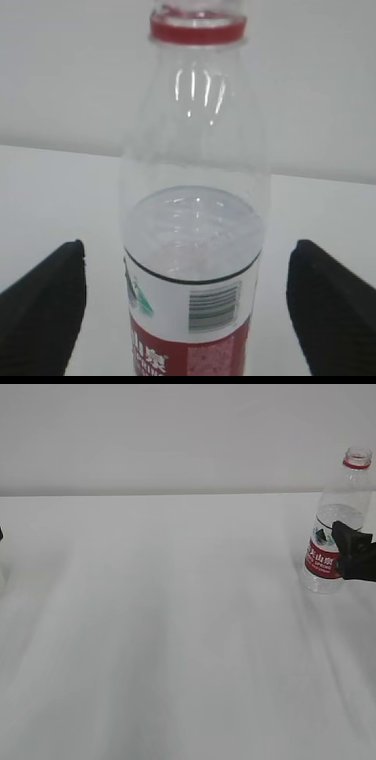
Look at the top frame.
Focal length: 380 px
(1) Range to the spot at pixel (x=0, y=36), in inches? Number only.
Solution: 16.9
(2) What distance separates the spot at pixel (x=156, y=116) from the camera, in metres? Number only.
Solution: 0.450
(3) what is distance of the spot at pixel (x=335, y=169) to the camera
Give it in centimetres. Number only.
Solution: 44.7
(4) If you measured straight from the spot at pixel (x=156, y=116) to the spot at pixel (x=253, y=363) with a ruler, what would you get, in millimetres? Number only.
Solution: 288
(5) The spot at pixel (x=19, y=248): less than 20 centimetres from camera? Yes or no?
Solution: No.
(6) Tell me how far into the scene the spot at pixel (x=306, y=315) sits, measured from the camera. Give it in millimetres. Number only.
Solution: 105
